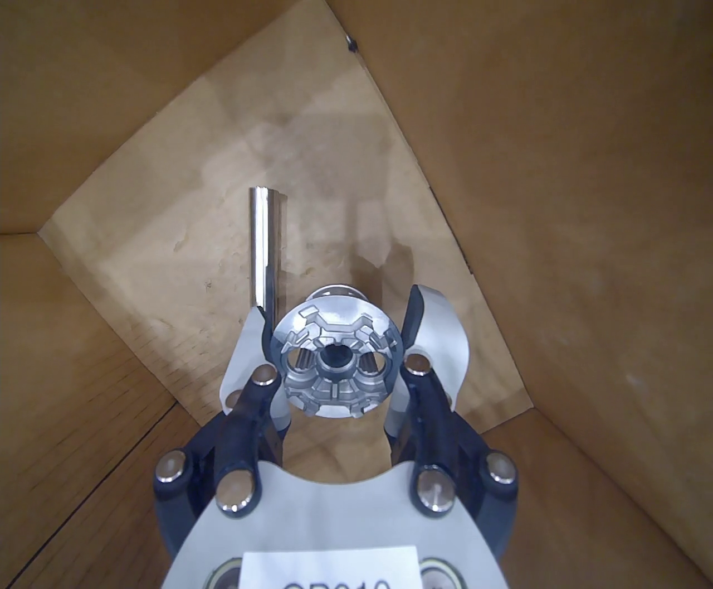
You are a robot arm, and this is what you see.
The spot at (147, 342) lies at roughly 0.181m from the camera.
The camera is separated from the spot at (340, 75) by 0.138m.
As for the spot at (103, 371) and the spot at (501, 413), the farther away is the spot at (501, 413).
